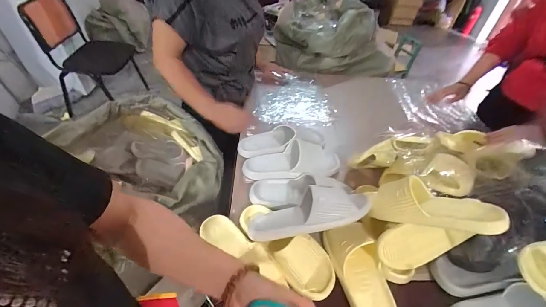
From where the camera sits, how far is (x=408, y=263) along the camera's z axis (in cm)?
53.4

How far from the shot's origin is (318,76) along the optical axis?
1128 millimetres

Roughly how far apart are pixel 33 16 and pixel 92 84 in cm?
54.1

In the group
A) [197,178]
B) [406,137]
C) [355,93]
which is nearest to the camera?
[406,137]

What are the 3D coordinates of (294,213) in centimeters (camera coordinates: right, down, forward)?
(4.7, 13.1, 57.0)

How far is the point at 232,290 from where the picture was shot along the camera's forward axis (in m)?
0.278

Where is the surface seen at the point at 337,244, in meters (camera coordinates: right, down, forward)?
(0.143, 0.201, 0.580)

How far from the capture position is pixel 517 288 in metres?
0.527

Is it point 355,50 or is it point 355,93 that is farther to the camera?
point 355,93

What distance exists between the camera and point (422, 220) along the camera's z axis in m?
0.505

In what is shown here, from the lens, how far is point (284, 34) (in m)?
1.268

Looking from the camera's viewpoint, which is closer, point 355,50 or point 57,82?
point 355,50

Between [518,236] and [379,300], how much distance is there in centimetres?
38.9

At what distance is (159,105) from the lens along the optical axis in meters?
1.053

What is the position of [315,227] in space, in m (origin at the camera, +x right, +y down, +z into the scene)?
(0.085, 0.148, 0.526)

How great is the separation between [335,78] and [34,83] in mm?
2303

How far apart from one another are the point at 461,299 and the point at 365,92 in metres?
0.903

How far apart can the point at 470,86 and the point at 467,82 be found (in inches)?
1.25

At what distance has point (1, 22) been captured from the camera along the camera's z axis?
73.69 inches

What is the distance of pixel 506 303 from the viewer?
51.7 centimetres

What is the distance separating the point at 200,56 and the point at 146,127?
0.363 m

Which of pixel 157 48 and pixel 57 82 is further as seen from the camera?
pixel 57 82

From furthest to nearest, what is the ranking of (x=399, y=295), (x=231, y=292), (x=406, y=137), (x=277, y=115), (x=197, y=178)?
1. (x=277, y=115)
2. (x=197, y=178)
3. (x=406, y=137)
4. (x=399, y=295)
5. (x=231, y=292)
